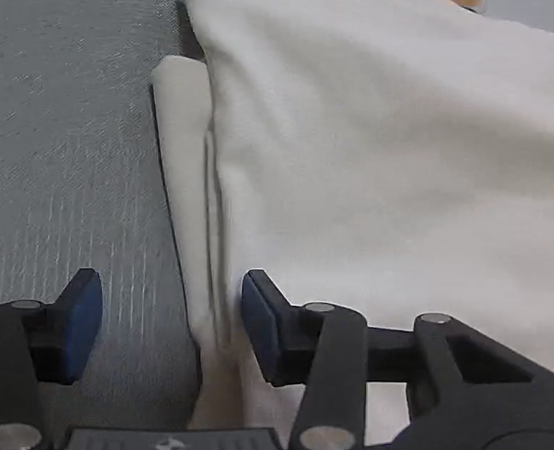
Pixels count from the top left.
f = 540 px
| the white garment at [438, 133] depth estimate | 19.7 centimeters |
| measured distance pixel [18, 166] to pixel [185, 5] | 10.6 centimeters |
